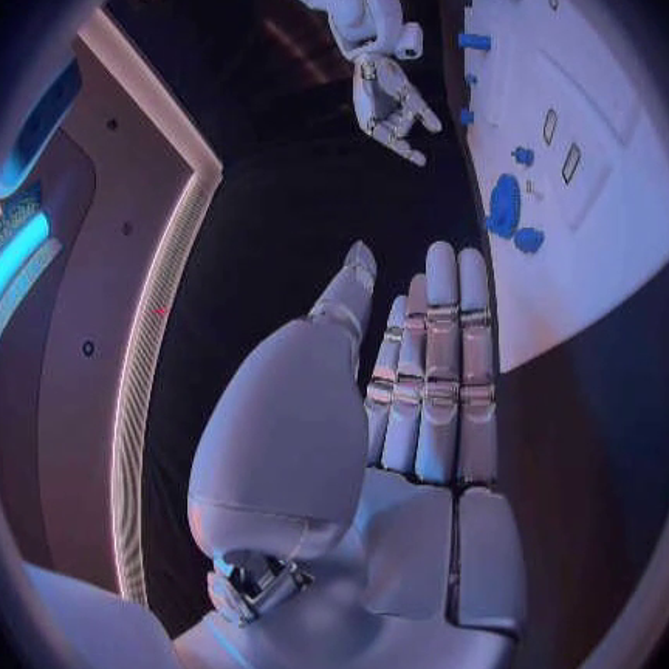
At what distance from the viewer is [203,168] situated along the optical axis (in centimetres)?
134.7

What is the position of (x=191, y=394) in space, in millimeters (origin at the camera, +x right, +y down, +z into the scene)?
(-752, 242, 954)

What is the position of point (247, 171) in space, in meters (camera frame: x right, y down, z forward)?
(-0.640, -0.957, 1.316)

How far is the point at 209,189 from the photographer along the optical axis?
4.611ft

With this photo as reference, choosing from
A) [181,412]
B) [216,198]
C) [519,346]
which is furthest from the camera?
[216,198]

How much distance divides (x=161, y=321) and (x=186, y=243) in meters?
0.480

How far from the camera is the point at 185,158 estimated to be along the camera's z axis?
1200 mm

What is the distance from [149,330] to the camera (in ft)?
3.675

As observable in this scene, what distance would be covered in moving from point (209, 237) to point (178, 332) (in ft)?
1.770

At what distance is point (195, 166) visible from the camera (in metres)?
1.283

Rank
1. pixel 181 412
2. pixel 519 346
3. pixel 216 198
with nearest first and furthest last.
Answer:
pixel 519 346 → pixel 181 412 → pixel 216 198

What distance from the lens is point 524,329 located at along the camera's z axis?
157 mm

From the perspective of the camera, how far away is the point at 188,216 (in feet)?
4.285

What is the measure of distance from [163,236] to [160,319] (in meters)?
0.521

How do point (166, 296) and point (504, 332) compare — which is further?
point (166, 296)

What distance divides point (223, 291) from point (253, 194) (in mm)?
549

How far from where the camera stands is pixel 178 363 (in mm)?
1053

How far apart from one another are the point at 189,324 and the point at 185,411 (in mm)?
405

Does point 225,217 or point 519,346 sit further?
point 225,217

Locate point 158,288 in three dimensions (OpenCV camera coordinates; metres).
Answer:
(-1.216, -0.265, 1.172)

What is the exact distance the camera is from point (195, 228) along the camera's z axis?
4.372 ft

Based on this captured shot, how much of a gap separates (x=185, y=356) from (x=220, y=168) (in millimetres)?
1302

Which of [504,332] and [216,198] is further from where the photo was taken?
[216,198]
